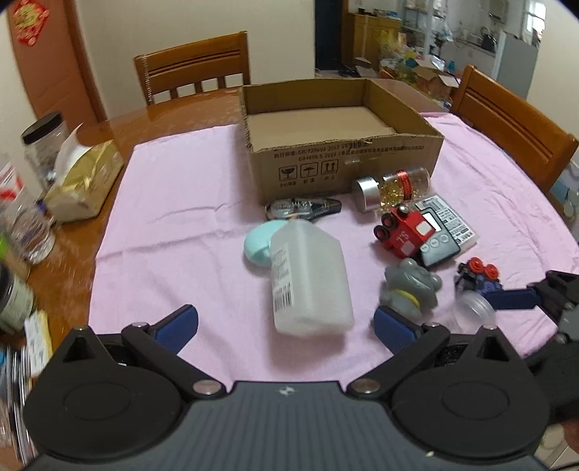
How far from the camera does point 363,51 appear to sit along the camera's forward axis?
290.4cm

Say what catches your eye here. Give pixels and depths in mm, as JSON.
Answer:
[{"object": "gold tissue pack", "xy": [83, 185], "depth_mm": 294}, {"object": "empty cardboard box", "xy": [343, 159], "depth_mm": 286}, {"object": "white plastic bottle", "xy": [307, 279], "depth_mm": 189}, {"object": "tape dispenser", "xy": [303, 208], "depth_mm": 297}]

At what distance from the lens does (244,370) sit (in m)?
0.199

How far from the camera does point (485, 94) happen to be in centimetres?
47.2

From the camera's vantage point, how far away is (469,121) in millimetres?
555

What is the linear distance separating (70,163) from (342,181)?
399 mm

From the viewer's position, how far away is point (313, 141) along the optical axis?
37.9 centimetres

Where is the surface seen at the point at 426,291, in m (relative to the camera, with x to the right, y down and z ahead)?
(0.115, 0.039, 0.197)

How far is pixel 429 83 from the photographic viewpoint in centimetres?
236.1

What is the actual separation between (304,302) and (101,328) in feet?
0.687

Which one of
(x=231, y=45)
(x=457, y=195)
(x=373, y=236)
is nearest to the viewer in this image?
(x=373, y=236)

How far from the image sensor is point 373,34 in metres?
2.691

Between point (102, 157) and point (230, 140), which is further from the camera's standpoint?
point (230, 140)

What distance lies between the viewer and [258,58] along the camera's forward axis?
5.605 ft

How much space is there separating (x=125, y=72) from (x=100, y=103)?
12.60 inches

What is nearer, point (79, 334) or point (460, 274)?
point (79, 334)

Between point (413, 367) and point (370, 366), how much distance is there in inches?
5.94

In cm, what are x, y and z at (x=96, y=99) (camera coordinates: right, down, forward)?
(-146.8, -111.5, 147.7)
